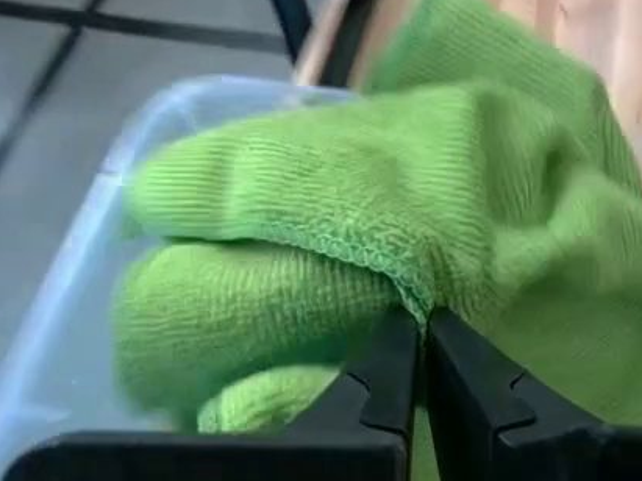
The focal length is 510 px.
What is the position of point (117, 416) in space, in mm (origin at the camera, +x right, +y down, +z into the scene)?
(-79, 69, 205)

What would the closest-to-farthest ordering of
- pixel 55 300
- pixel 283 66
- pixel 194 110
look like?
pixel 55 300
pixel 194 110
pixel 283 66

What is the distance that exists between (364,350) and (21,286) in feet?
5.387

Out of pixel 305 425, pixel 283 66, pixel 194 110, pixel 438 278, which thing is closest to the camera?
pixel 305 425

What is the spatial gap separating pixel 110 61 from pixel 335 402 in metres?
1.943

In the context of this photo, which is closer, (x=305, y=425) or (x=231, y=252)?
(x=305, y=425)

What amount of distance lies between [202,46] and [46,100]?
547 mm

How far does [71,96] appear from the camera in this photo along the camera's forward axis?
68.73 inches

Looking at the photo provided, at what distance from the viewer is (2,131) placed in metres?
1.748

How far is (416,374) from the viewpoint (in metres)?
0.080

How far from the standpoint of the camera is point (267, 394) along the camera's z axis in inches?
4.10

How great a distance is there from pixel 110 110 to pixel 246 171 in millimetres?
1732

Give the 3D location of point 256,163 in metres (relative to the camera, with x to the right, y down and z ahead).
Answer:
(-0.015, -0.019, 0.125)

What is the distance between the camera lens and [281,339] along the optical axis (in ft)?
0.371

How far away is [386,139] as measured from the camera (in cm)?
13.1

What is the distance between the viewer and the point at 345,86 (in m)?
0.379

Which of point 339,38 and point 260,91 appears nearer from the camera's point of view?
point 260,91

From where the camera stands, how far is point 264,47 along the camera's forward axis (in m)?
1.652

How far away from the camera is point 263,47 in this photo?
5.421 ft

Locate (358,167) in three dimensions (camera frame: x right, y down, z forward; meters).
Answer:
(0.009, -0.017, 0.121)

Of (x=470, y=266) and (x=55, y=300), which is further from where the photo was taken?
(x=55, y=300)

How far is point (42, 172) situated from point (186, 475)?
71.88 inches
